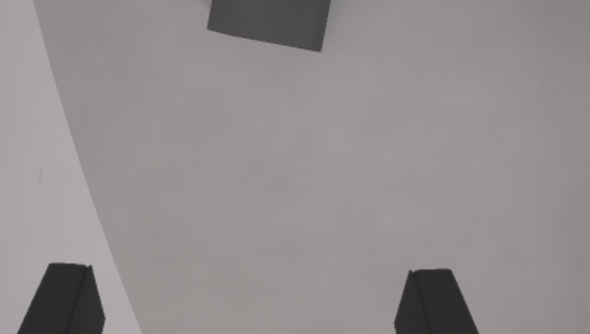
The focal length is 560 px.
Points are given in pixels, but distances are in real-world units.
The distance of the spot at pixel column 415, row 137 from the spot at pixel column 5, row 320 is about two hundred forty-three millimetres.
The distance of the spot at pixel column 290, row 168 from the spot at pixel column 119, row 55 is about ninety-four millimetres.
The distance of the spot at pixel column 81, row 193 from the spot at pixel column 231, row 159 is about seventy-nine millimetres.
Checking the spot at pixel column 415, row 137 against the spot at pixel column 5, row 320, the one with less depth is the spot at pixel column 415, row 137.
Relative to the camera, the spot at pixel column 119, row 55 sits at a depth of two hundred forty-five millimetres.
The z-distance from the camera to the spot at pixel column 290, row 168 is two hundred forty-three millimetres.
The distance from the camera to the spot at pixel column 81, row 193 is two hundred sixty millimetres.
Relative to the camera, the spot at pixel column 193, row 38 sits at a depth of two hundred thirty-nine millimetres.
